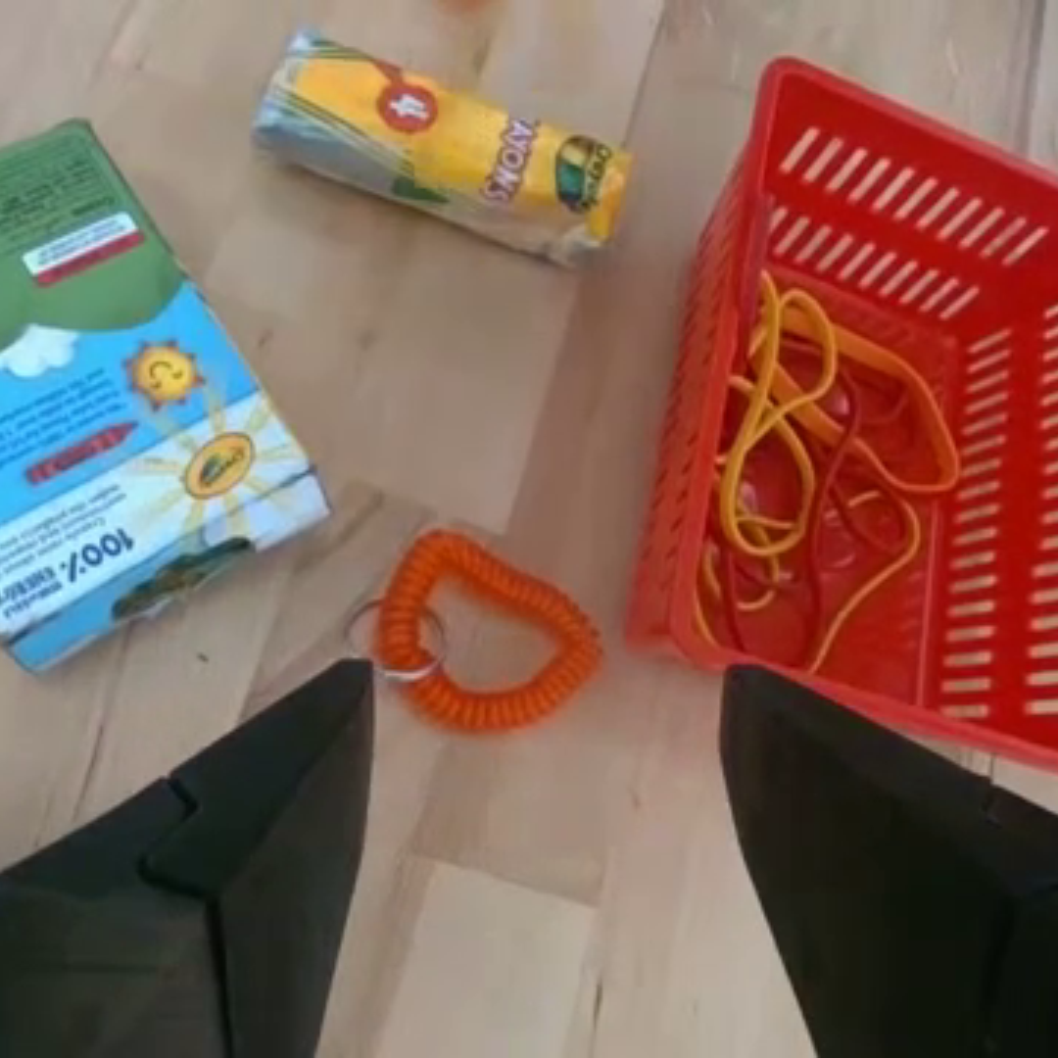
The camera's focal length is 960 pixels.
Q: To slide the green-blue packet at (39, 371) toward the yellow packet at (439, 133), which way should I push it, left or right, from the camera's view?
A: Right
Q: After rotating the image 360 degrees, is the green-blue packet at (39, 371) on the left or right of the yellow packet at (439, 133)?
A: Left
